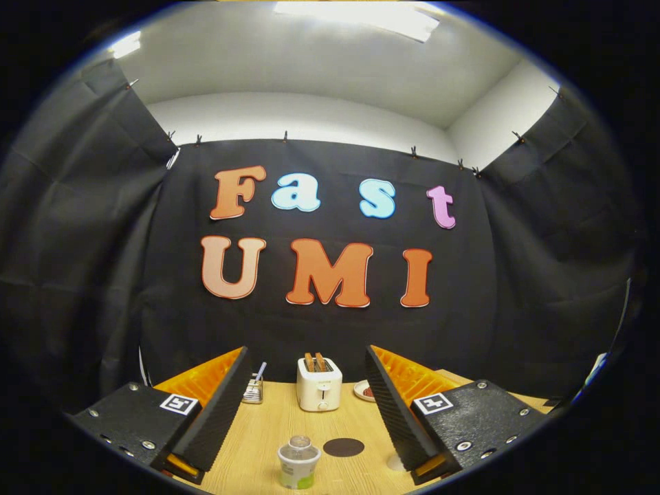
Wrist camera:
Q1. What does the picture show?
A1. A gripper reaches over a wooden table with a toaster and a small container, in front of black curtains with colorful letters on them.

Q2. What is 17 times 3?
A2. 51

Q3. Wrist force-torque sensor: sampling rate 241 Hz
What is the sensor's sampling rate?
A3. The sampling rate is 241 Hz.

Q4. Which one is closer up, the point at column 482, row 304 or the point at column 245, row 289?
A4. The point at column 245, row 289

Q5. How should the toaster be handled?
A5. Carefully, as it may be hot.

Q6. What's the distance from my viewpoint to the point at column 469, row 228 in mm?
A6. About 1180 millimetres

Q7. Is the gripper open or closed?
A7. It's open.

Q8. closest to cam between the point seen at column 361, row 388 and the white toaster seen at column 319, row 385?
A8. The white toaster

